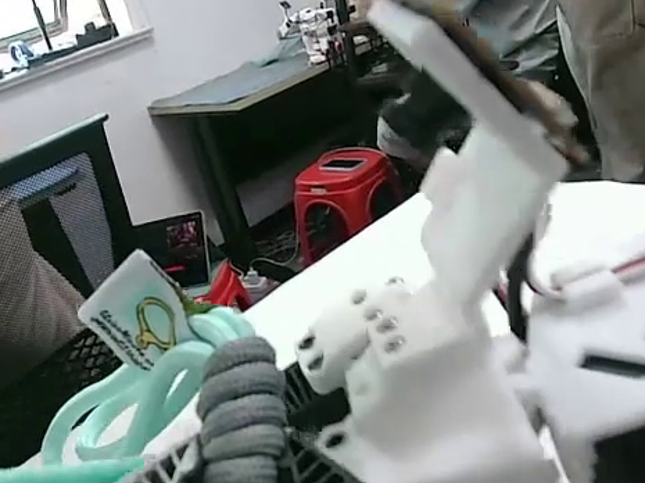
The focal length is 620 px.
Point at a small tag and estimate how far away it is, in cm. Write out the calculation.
Position in the image: (136, 312)
Opposite edges: (107, 280), (172, 346)
Apparent size = √((172 − 107)² + (346 − 280)²) = 93 px
Real size ≈ 2.3 cm
Distance = focal length × real size ÷ apparent size = 620 × 2.3 ÷ 93 = 15.3 cm
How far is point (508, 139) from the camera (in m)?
0.122
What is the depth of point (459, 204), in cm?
14.3
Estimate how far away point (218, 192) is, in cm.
239.8
